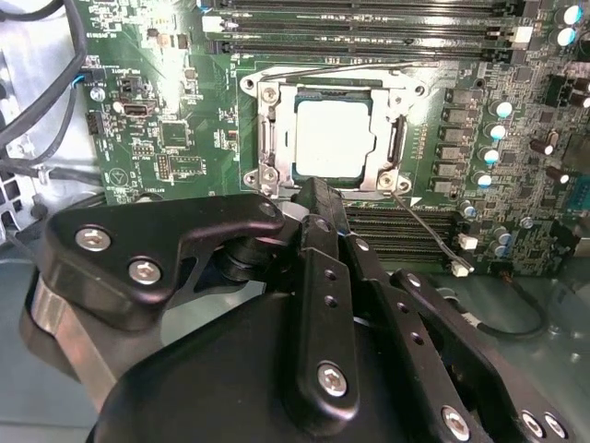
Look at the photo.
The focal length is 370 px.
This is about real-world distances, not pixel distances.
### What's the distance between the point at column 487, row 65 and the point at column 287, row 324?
7.5in

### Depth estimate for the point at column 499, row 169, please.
8.7in

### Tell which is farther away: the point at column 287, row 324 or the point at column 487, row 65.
the point at column 487, row 65

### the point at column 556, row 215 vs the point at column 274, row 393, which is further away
the point at column 556, row 215

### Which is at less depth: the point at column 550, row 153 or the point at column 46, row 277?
the point at column 46, row 277

